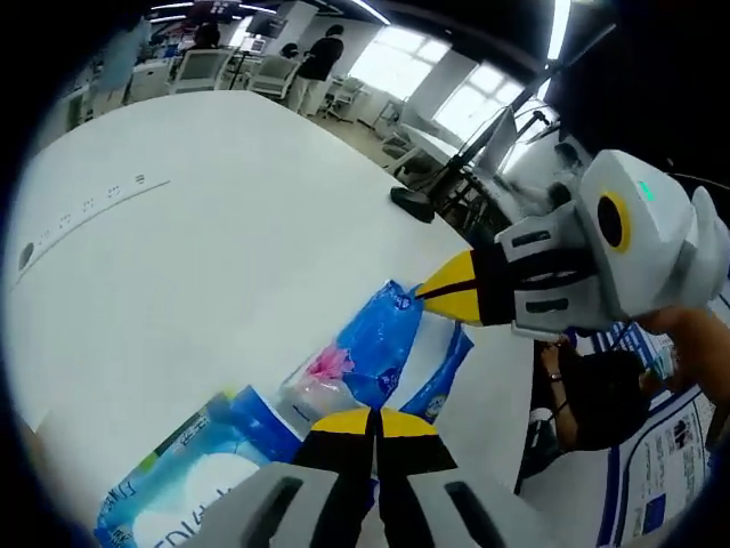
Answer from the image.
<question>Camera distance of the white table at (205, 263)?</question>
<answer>0.17 m</answer>
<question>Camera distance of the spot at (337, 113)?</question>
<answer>3.09 m</answer>
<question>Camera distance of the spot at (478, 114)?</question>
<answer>2.83 m</answer>
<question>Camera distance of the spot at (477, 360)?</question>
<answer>0.28 m</answer>
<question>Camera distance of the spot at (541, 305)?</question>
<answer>0.11 m</answer>
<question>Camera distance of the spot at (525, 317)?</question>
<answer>0.12 m</answer>
